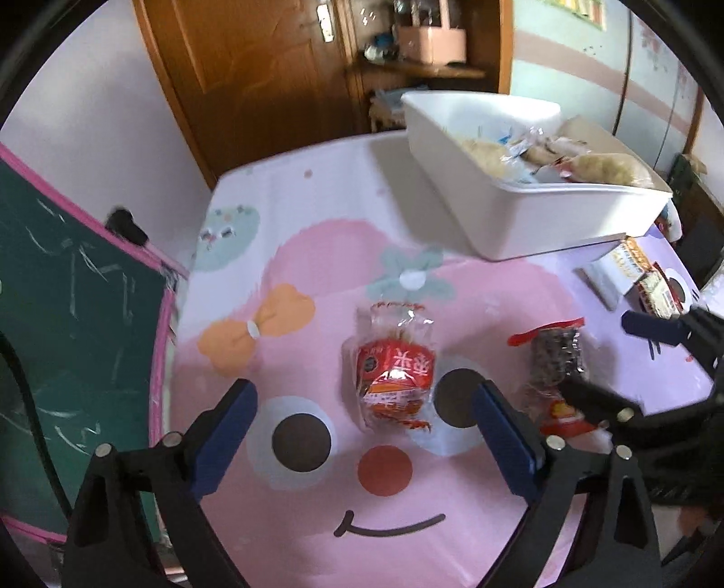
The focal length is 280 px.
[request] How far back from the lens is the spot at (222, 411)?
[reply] 3.3 in
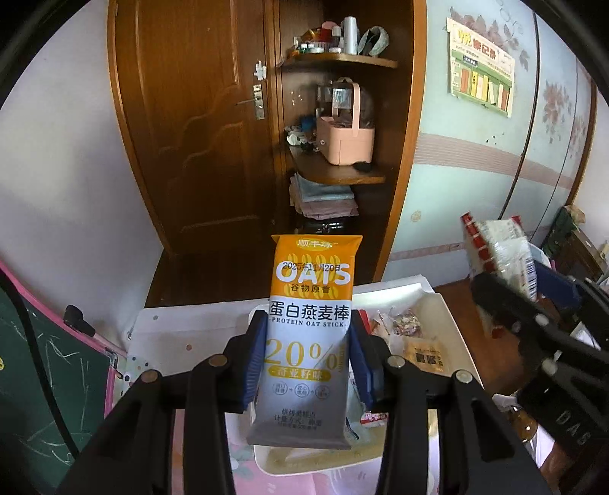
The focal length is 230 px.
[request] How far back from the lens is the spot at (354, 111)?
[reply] 26.7 in
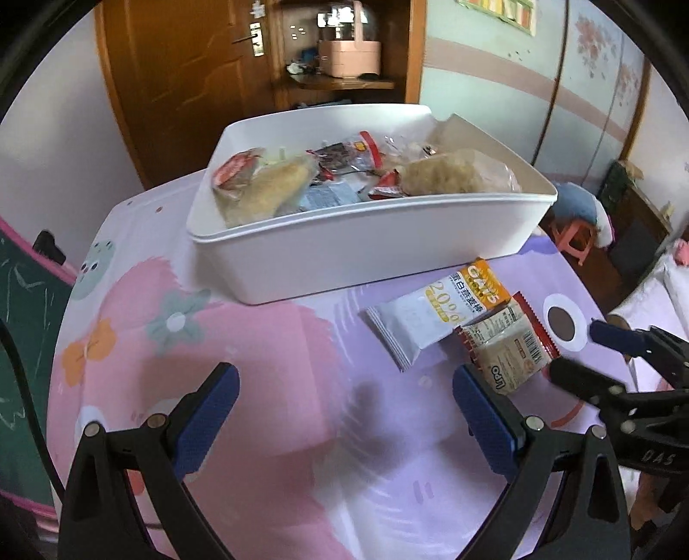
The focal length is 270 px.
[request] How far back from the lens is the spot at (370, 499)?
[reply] 5.1 in
